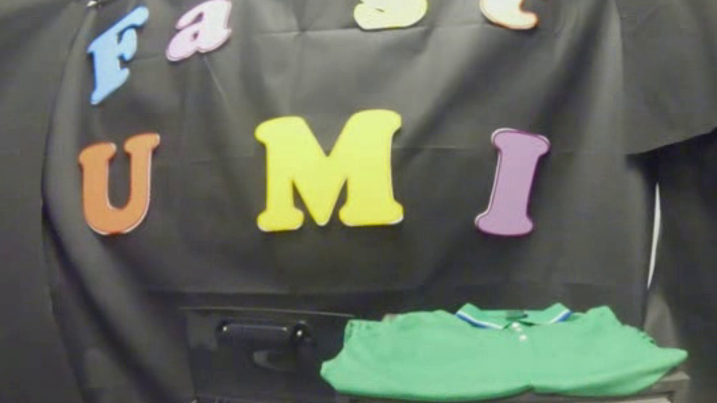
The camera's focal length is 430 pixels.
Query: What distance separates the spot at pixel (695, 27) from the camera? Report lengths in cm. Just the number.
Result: 60.2
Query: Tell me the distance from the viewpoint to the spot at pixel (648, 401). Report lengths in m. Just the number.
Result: 0.316
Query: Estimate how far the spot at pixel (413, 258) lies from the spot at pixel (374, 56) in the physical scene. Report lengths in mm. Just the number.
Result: 602
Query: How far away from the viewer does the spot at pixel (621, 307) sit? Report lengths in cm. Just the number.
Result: 85.8
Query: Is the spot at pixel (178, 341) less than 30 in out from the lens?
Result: No.
